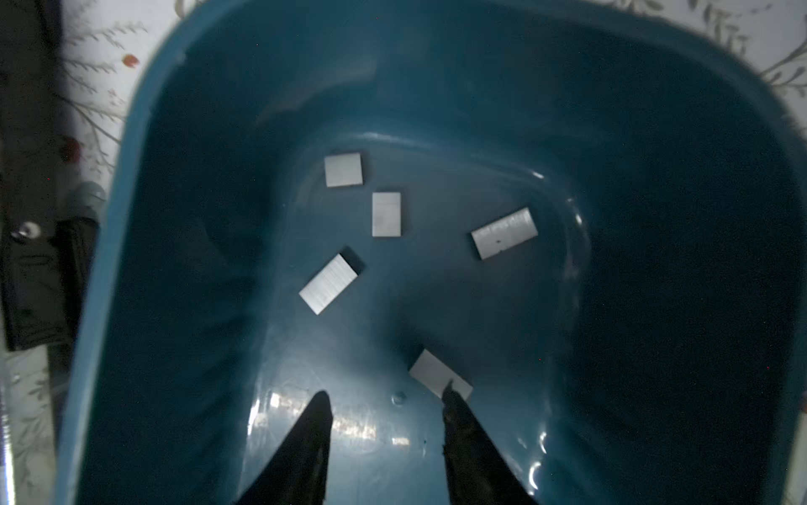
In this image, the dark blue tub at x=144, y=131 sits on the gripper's left.
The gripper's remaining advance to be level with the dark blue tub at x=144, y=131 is 0.8 centimetres.
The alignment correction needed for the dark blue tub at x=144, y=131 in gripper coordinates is 5.5 centimetres left and 8.0 centimetres up.
